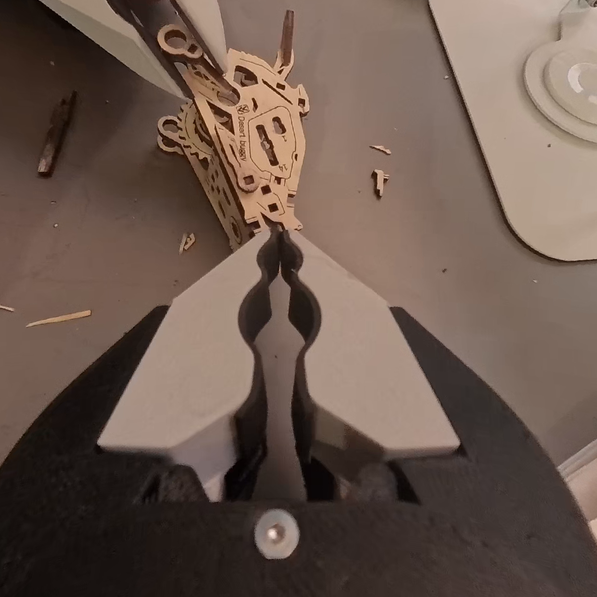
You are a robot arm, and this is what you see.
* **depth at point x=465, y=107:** 23.4cm
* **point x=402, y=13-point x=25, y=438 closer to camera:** point x=25, y=438
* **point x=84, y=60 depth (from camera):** 20.9cm
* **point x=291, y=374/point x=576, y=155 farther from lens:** point x=576, y=155
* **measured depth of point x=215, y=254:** 18.6cm
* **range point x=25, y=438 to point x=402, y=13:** 31.8cm
